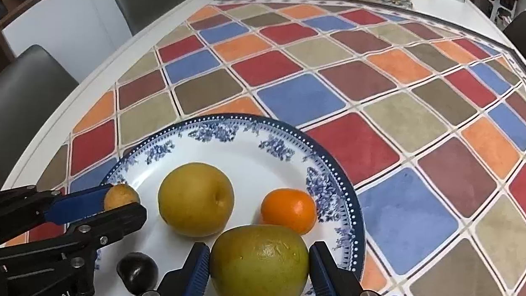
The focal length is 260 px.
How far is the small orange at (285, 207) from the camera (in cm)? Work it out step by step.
Physical size ≈ 3.4 cm
Edge pixels: (263, 200), (316, 217)
Size in pixels = sqrt((316 - 263)^2 + (217 - 200)^2) = 56 px
Distance from the camera = focal length * physical size / size in pixels = 260 * 3.4 / 56 = 15.8 cm
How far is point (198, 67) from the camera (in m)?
0.315
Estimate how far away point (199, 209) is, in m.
0.149
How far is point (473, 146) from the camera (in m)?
0.190
